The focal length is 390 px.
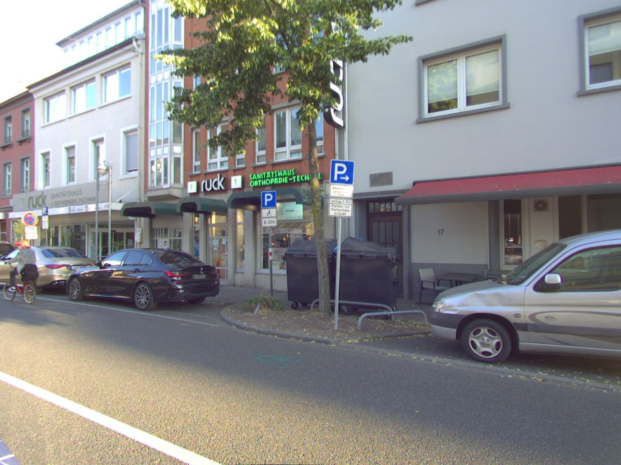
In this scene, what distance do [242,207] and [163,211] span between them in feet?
11.6

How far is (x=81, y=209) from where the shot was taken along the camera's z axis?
620 inches

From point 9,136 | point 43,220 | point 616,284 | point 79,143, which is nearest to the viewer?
point 616,284

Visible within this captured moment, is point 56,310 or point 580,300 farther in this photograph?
point 56,310

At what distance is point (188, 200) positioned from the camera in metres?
12.4

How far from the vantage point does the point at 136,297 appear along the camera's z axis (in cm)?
869

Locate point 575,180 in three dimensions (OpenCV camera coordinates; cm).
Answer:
(476, -91, 734)

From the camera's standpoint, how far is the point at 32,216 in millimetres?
16536

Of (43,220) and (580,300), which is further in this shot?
(43,220)

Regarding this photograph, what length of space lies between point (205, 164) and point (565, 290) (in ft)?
38.8

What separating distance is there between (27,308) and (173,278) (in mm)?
3664

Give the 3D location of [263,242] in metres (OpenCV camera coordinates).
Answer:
(-1.64, 0.34, 13.24)

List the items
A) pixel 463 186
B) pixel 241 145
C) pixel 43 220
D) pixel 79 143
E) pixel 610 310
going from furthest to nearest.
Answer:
pixel 79 143 → pixel 43 220 → pixel 463 186 → pixel 241 145 → pixel 610 310

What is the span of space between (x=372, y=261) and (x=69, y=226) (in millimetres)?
16802

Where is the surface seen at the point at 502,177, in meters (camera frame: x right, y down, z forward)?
(4.27, -1.20, 9.02)

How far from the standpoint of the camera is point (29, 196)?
18.1 metres

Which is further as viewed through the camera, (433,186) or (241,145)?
(433,186)

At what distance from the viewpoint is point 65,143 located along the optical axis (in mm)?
18858

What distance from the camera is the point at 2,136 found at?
22.5 meters

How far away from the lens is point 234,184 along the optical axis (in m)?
13.0

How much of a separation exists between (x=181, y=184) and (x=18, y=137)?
12551 mm

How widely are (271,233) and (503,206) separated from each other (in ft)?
37.4

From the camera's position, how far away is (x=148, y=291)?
856 cm
